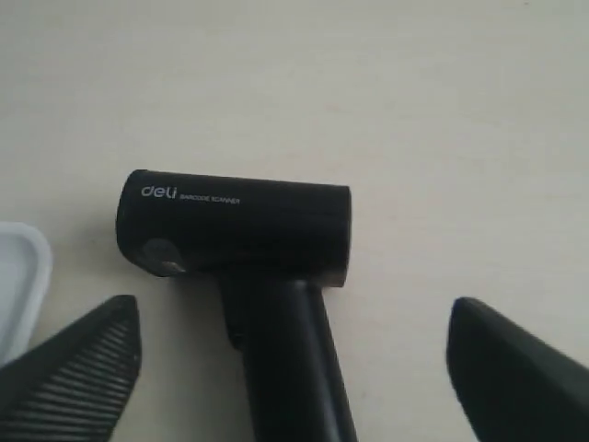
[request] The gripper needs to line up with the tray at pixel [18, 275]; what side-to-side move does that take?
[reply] That's 14.7cm left.
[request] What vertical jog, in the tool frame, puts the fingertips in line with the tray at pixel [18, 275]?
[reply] It's 4.9cm down in the gripper's frame.
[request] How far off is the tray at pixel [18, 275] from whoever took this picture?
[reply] It's roughly 24.5cm from the lens.
